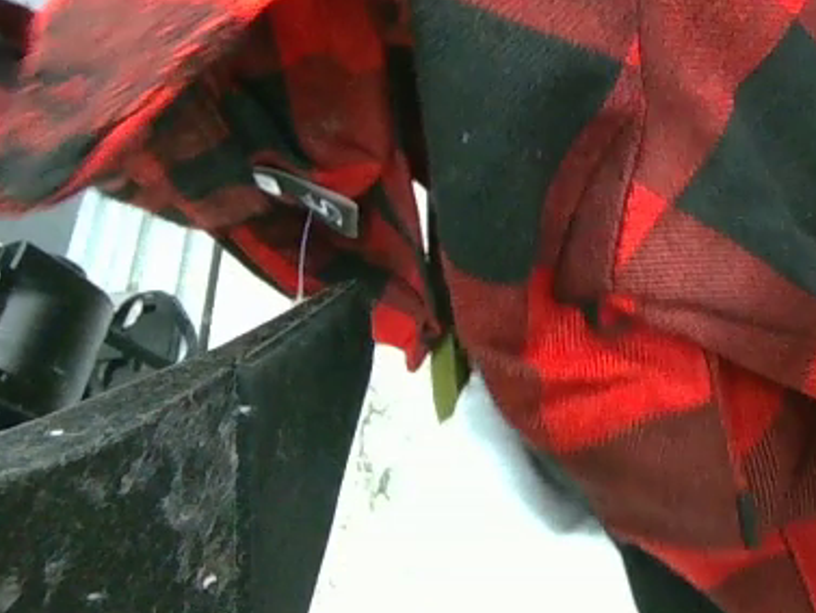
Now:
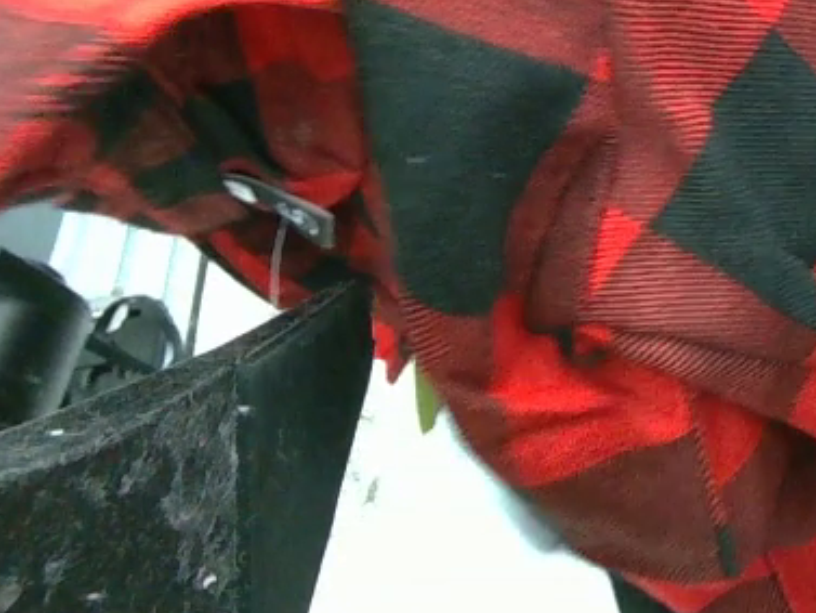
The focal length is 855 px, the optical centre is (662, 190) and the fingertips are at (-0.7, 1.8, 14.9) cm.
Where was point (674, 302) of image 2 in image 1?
[696, 276]
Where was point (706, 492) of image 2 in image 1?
[727, 461]
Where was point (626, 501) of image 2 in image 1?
[651, 468]
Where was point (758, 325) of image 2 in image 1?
[775, 298]
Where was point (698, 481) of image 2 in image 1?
[719, 450]
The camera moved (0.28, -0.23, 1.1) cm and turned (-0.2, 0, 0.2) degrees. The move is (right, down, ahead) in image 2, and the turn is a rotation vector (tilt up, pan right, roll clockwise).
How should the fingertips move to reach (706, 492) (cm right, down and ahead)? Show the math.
In image 1: (727, 461)
Lens distortion: small
Without the rotation = (727, 461) rotated by (0.2, 0, -0.2) degrees = (728, 457)
Disparity in y = 457 - 492 = -35 px
Pixels from centre = 457 - 190 = 267 px
Depth = (focal length * move down - pixels from centre * move ahead) / disparity = (855 * (-0.23) - 267 * 1.1) / (-35) = (-196.65 - 293.7) / (-35) = -490.35 / (-35) = 14.0 cm
Right of the camera = (x - centre x) * depth / focal length = (706 - 662) * 14.0 / 855 = 0.7 cm
Down from the camera = (y - centre y) * depth / focal length = (492 - 190) * 14.0 / 855 = 4.9 cm
From the fingertips = (right, down, depth) - fingertips = (0.7, 4.9, 14.0) - (-0.7, 1.8, 14.9) = (1.4, 3.1, -0.9) cm
Between the fingers? maybe
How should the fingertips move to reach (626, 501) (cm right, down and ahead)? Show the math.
In image 1: (651, 468)
Lens distortion: small
Without the rotation = (651, 468) rotated by (0.2, 0, -0.2) degrees = (652, 465)
Disparity in y = 465 - 501 = -36 px
Pixels from centre = 465 - 190 = 275 px
Depth = (focal length * move down - pixels from centre * move ahead) / disparity = (855 * (-0.23) - 275 * 1.1) / (-36) = (-196.65 - 302.5) / (-36) = -499.15 / (-36) = 13.9 cm
Right of the camera = (x - centre x) * depth / focal length = (626 - 662) * 13.9 / 855 = -0.6 cm
Down from the camera = (y - centre y) * depth / focal length = (501 - 190) * 13.9 / 855 = 5.1 cm
From the fingertips = (right, down, depth) - fingertips = (-0.6, 5.1, 13.9) - (-0.7, 1.8, 14.9) = (0.1, 3.3, -1.0) cm
Between the fingers? maybe
